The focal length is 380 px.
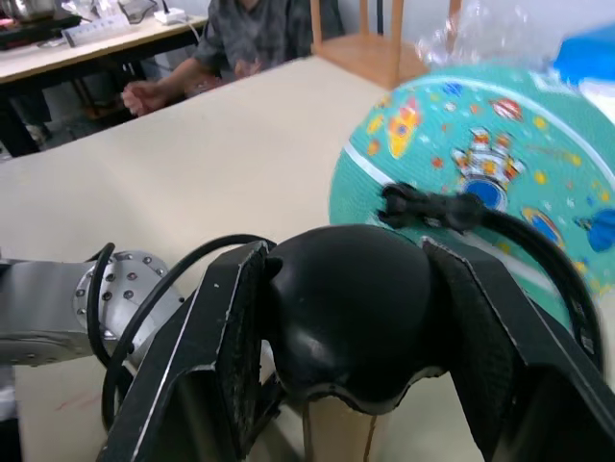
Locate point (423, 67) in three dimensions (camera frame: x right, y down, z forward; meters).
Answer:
(0.203, -0.277, 0.648)

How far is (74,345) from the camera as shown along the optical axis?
0.242 metres

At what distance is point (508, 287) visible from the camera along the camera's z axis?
6.7 cm

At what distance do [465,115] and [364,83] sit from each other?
1.763ft

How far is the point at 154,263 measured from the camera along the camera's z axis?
10.02 inches

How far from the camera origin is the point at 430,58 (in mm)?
638

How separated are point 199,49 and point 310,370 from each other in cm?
125.9

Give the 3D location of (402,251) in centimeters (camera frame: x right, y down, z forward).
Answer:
(2.2, 0.5, 8.7)

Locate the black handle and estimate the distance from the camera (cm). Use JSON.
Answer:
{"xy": [350, 318], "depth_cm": 7.3}

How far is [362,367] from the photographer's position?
0.069 meters

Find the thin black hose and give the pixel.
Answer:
(543, 265)

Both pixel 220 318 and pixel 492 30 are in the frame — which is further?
pixel 492 30

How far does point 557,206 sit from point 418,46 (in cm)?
58.4

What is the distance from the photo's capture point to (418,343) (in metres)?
0.072

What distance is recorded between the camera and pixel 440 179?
177mm

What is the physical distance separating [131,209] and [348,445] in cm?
42.7

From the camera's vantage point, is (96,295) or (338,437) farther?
(96,295)

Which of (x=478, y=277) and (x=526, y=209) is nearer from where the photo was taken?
(x=478, y=277)

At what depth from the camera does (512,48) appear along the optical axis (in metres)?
0.567
